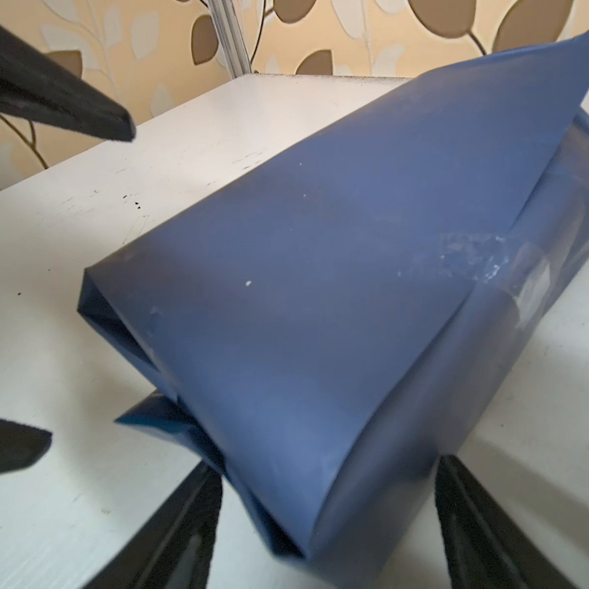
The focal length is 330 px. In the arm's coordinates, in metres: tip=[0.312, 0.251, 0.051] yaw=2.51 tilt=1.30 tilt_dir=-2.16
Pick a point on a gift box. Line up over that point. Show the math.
Gift box: pixel (326, 311)
Spot straight below the gripper: (324, 474)
Gap right in the image ≈ 0.006 m
Gap up in the image ≈ 0.028 m
Image right, in the arm's axes = (cos(yaw), sin(yaw)) = (cos(2.51), sin(2.51)) = (-0.807, 0.590)
Image up, in the arm's axes = (-sin(yaw), cos(yaw)) = (-0.590, -0.807)
Move = gap right × image right + gap up × image up = 0.006 × (-0.807, 0.590) + 0.028 × (-0.590, -0.807) = (-0.021, -0.019) m
New position = tip + move = (0.312, 0.251) + (-0.021, -0.019) = (0.291, 0.232) m
Distance to move = √((-0.021)² + (-0.019)²) = 0.028 m
Already lined up (within 0.02 m)? 0.028 ≥ 0.02, so no
